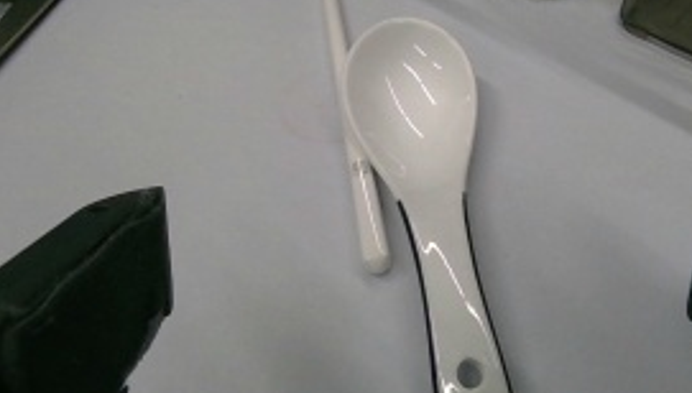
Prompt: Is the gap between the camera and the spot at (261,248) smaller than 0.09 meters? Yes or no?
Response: no

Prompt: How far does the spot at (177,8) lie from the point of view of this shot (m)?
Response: 0.246 meters

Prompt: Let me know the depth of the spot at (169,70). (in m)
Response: 0.222 meters

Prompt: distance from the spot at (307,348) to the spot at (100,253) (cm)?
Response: 8.5 centimeters

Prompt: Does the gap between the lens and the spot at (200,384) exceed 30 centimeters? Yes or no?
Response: no

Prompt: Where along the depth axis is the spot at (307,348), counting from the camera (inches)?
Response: 5.7 inches

